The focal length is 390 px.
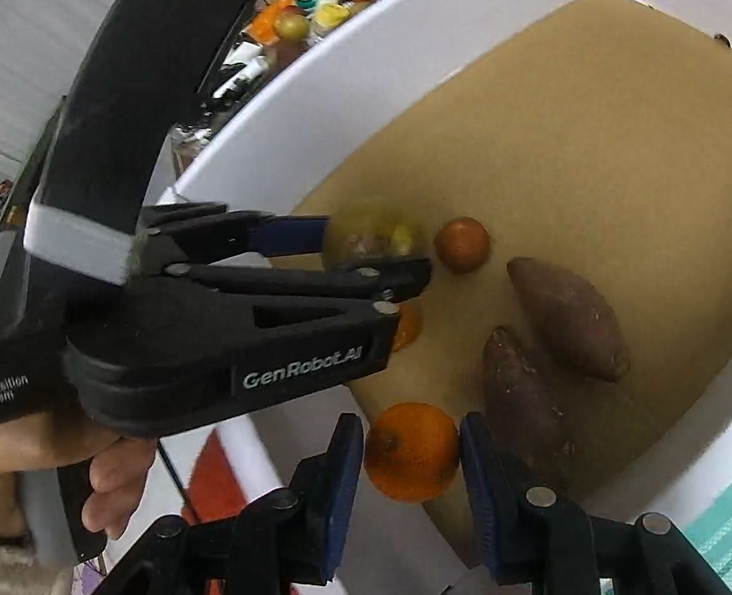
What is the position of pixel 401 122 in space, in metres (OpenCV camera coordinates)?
(0.026, -0.143, 0.293)

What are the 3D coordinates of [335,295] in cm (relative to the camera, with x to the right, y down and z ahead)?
(-0.9, -0.1, 11.4)

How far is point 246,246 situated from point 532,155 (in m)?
0.189

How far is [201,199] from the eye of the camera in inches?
10.24

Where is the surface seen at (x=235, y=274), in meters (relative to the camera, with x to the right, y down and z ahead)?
(-0.036, -0.007, 0.104)

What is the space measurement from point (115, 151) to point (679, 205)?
0.855 feet

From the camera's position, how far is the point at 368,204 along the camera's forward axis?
0.170 meters

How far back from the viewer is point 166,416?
67 mm

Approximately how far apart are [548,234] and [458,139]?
103 mm

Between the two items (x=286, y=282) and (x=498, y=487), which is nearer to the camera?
(x=498, y=487)

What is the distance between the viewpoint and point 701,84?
181 millimetres

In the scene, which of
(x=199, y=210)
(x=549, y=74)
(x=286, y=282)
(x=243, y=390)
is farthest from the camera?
(x=549, y=74)

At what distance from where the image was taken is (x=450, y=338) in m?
0.216

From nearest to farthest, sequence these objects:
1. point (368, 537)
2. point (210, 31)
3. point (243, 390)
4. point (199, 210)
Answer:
point (210, 31)
point (243, 390)
point (368, 537)
point (199, 210)

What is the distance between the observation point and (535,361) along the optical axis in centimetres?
18.9

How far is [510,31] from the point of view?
272 millimetres

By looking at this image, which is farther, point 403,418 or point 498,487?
point 403,418

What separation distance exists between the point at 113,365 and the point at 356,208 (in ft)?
0.420

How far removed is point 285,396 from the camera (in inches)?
3.43

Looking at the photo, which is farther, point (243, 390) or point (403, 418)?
point (403, 418)

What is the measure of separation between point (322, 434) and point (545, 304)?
0.123 m

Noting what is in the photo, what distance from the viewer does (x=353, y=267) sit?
13.8 centimetres

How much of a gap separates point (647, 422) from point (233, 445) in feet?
0.641
